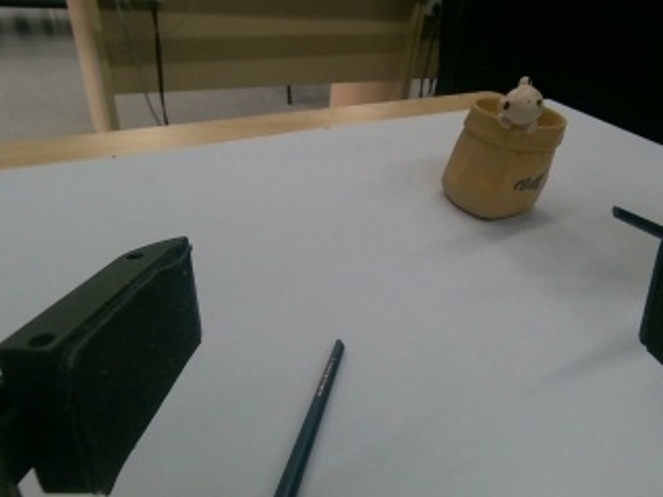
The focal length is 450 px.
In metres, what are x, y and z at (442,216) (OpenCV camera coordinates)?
(0.087, -0.025, 0.345)

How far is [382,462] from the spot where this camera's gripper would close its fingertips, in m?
0.110

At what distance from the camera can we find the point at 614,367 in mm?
231

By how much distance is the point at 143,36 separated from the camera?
1395 millimetres

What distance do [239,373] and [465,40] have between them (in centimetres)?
154.2

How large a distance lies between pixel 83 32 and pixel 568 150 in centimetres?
156.2

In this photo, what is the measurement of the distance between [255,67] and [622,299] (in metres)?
1.570

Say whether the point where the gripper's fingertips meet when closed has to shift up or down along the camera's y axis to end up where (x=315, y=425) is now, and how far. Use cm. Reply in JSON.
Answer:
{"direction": "down", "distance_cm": 7.2}

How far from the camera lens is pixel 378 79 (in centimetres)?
190.6

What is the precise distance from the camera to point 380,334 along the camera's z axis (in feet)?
0.780

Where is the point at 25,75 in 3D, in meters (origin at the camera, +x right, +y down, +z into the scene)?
(-1.555, -0.886, 2.439)

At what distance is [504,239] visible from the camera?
32.5 cm

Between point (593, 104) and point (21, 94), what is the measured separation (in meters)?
2.431

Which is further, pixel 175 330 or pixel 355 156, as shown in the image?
pixel 355 156

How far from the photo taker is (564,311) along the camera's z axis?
0.869 ft

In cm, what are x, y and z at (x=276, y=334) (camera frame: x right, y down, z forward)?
(-2.7, 4.4, 23.2)

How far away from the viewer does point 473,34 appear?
1426 mm

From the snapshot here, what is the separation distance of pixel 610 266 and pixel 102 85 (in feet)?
5.059

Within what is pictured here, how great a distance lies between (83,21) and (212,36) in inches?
14.39

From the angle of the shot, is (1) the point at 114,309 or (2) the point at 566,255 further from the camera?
(2) the point at 566,255

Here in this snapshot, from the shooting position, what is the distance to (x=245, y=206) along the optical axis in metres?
0.331

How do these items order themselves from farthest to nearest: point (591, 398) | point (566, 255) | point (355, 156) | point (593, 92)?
1. point (593, 92)
2. point (355, 156)
3. point (566, 255)
4. point (591, 398)

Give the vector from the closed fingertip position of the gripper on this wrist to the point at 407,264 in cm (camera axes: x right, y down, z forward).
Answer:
(3.0, 0.8, 18.1)

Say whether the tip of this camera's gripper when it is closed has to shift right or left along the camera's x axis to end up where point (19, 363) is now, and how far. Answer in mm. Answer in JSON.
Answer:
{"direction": "left", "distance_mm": 59}

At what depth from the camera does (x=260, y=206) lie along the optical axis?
33.3cm

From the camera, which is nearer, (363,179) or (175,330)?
(175,330)

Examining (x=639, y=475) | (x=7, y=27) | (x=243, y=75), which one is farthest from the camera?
(x=7, y=27)
